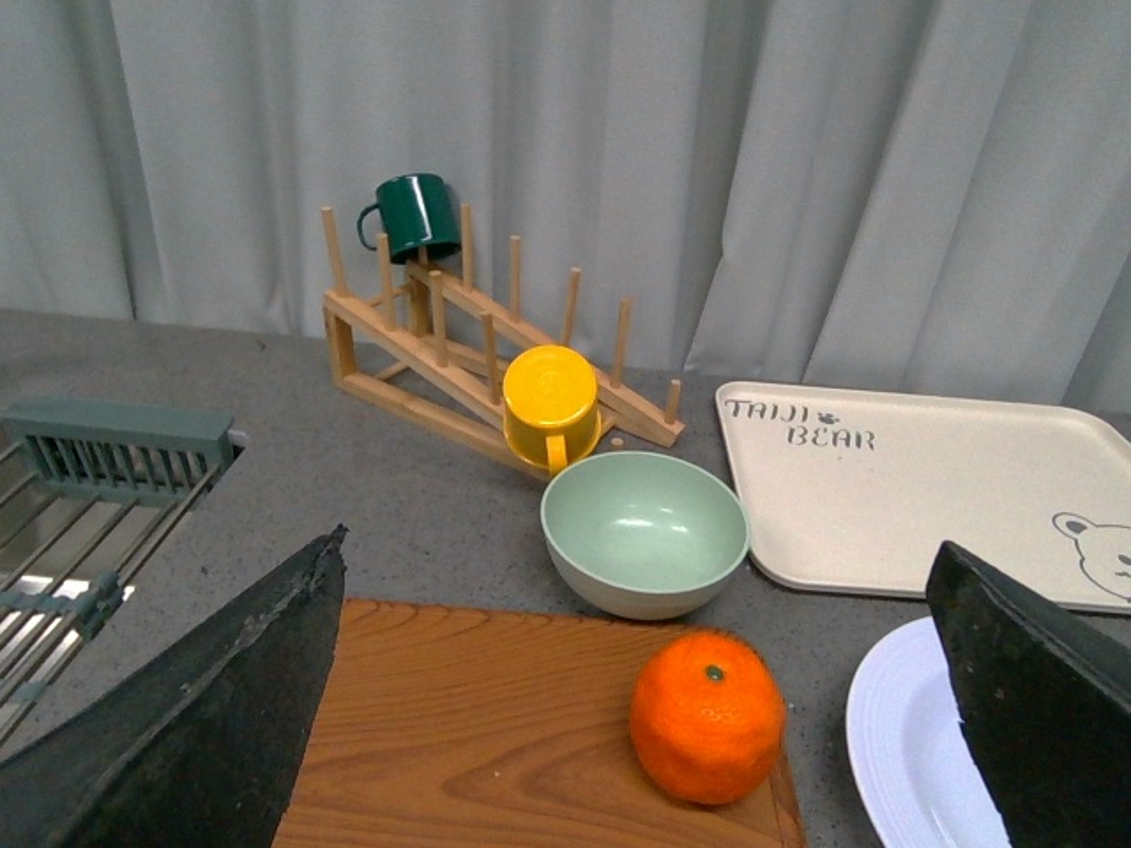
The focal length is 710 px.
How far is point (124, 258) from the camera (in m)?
0.770
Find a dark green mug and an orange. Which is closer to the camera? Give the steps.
Dark green mug: pixel (414, 202), depth ≈ 66.1 cm
Orange: pixel (709, 705), depth ≈ 32.5 cm
Compare the depths: 32.5 < 66.1
Closer to the camera: orange
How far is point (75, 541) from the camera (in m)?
0.571
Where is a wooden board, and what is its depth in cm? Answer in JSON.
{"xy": [472, 725], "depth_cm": 38.4}
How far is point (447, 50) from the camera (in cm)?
61.7
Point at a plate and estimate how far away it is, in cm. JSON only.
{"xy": [925, 794], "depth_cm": 36.0}
